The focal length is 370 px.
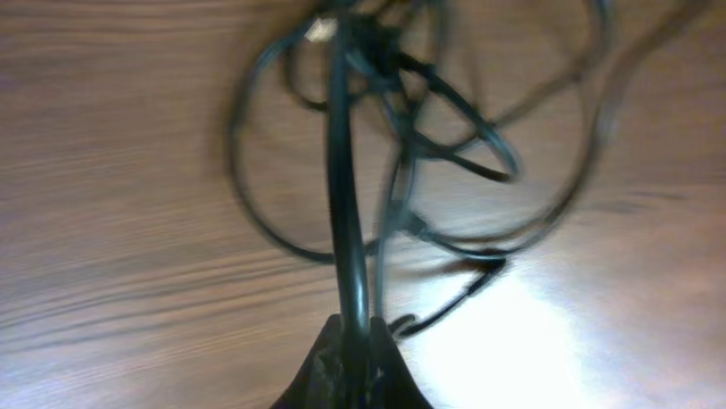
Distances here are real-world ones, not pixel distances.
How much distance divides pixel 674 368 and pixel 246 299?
0.390m

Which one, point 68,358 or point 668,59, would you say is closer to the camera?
point 68,358

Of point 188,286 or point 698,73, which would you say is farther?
point 698,73

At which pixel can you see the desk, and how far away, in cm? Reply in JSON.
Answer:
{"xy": [102, 170], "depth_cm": 20.6}

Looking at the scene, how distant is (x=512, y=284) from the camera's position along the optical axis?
0.280 m

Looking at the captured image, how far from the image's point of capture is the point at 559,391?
1.027ft

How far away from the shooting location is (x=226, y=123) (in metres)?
0.215

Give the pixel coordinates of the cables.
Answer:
[344,194]

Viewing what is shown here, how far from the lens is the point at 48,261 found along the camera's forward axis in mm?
209

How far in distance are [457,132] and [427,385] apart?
0.627 feet

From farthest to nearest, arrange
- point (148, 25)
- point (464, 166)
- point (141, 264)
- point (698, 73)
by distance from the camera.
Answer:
point (698, 73), point (464, 166), point (141, 264), point (148, 25)

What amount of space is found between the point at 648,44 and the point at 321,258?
0.918 ft

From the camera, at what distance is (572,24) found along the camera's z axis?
249 mm

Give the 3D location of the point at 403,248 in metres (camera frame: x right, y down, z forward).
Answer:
(0.027, 0.029, 0.254)

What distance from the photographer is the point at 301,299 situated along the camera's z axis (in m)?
0.246

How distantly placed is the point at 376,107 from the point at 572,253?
193 millimetres

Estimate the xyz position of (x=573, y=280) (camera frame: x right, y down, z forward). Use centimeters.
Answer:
(16.7, 5.9, 29.2)

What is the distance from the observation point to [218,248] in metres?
0.228

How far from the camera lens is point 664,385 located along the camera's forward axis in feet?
1.120
